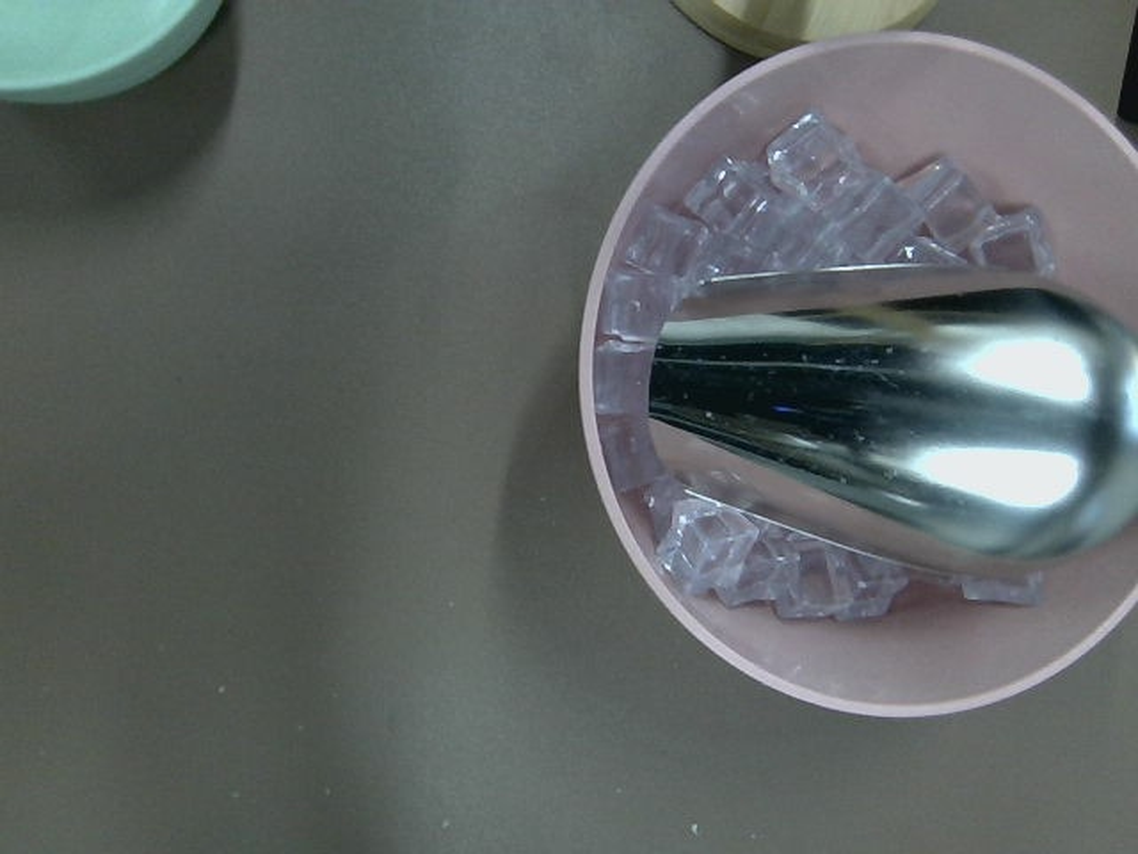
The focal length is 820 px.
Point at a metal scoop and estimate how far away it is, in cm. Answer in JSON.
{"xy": [934, 418], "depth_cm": 22.7}
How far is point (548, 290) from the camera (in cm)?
32.1
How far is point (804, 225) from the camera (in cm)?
27.6
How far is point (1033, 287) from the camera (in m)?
0.238
